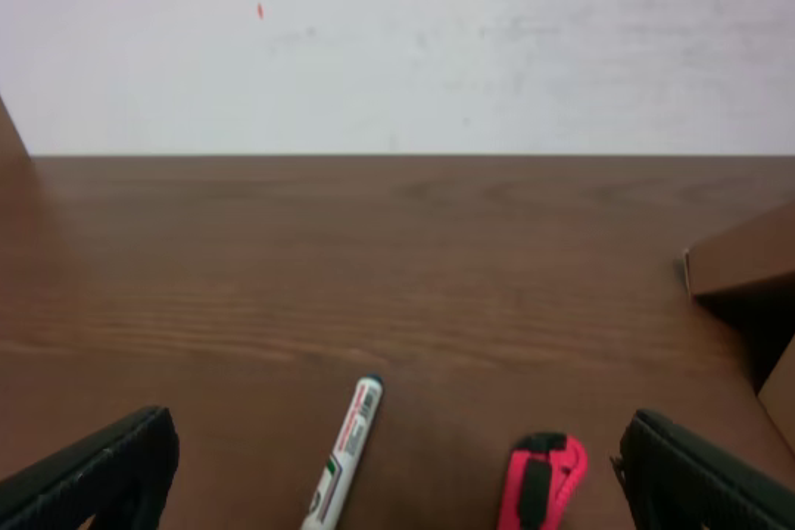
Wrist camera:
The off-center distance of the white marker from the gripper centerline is 2.1 centimeters left.
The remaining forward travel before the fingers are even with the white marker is 11.8 centimeters.
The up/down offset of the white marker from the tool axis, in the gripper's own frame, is 12.2 centimeters down.
